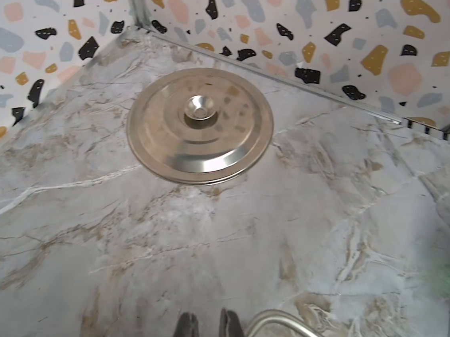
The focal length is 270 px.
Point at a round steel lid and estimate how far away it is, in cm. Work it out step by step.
Location: (200, 119)
Endpoints: (127, 126), (272, 126)
Size in pixels = 272 − 127 = 145 px
Real size ≈ 25.8 cm
Depth = focal length × real size ÷ size in pixels = 270 × 25.8 ÷ 145 = 48.0 cm
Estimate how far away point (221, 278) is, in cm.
34.9
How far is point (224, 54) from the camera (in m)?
0.641
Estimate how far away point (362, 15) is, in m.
0.456
